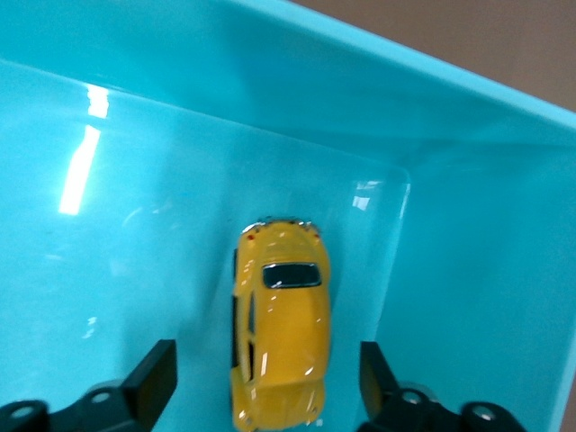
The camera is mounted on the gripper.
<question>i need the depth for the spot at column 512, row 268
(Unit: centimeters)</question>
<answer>Roughly 13.1 cm from the viewpoint.</answer>
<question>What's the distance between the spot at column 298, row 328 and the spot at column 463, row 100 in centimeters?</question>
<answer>Around 9.6 cm, point to point.</answer>
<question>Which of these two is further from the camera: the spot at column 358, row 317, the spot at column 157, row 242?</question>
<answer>The spot at column 358, row 317 is the farther one.</answer>
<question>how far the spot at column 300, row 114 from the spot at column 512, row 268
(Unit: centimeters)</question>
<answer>Estimated: 10.0 cm.</answer>
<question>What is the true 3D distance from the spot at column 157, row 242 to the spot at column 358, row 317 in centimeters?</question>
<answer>The distance is about 11.4 cm.</answer>
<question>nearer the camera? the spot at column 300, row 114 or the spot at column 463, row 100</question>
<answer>The spot at column 463, row 100 is closer.</answer>
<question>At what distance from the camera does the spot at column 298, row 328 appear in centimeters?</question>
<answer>Its depth is about 13.5 cm.</answer>
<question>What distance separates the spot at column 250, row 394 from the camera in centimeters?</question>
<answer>13.7 cm or so.</answer>
